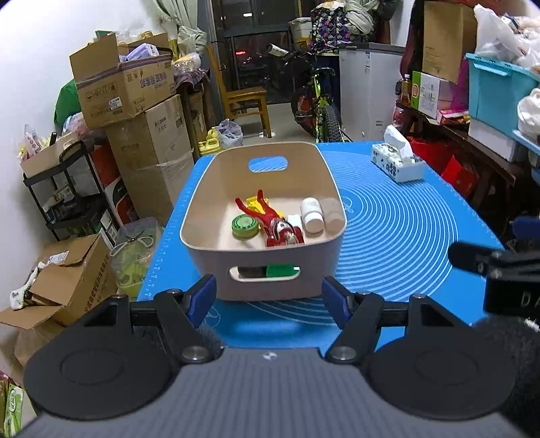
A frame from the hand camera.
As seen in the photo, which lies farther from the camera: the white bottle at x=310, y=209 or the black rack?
the black rack
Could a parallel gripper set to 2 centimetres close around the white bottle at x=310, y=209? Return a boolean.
false
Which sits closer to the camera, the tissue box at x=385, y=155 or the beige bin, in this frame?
the beige bin
